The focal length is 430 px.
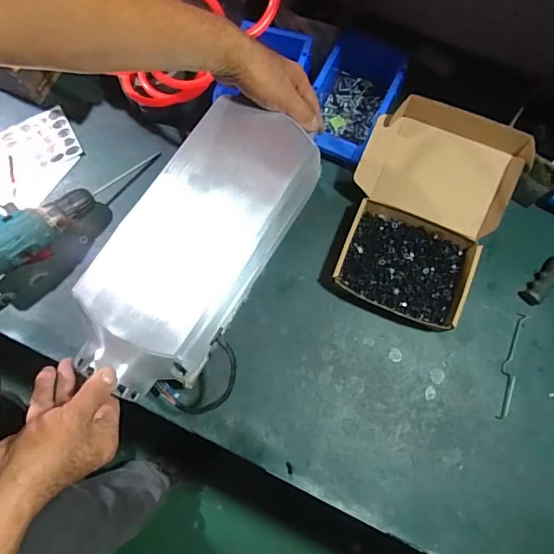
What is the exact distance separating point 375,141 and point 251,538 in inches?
42.61

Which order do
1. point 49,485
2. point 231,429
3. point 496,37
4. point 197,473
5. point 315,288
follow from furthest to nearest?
point 197,473 > point 496,37 > point 315,288 > point 231,429 > point 49,485

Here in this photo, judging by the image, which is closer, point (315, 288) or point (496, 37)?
point (315, 288)

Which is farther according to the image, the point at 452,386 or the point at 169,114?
the point at 169,114

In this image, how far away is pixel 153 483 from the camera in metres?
1.03

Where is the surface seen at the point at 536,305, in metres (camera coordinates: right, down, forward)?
(0.377, 0.041, 0.623)

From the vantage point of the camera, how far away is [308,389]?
0.59m

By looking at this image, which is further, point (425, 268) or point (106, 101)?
point (106, 101)

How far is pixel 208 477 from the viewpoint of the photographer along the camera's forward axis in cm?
117.3

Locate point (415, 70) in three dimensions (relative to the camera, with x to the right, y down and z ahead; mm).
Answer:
(239, -356, 742)

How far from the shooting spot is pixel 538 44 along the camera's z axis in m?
0.68

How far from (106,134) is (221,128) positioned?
0.33 meters

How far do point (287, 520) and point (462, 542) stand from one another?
73.1 centimetres

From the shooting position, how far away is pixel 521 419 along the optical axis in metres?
0.59

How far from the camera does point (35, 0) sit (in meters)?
0.29

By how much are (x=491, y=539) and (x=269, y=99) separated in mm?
599

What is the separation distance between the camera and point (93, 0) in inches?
12.11

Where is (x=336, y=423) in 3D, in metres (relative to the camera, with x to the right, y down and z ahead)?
(0.081, 0.198, 0.577)

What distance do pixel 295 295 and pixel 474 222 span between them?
272mm

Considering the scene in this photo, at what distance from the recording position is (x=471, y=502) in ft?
1.83

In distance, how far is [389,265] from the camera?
62.6 centimetres

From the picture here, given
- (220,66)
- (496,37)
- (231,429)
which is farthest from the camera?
(496,37)

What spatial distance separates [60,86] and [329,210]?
19.57 inches
